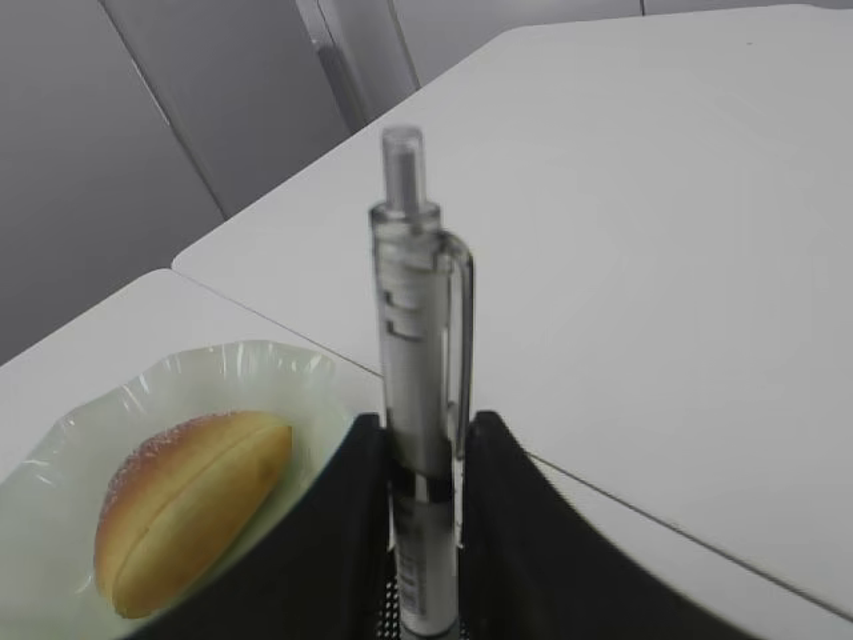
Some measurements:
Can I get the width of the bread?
7.0 centimetres
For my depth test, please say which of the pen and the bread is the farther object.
the bread
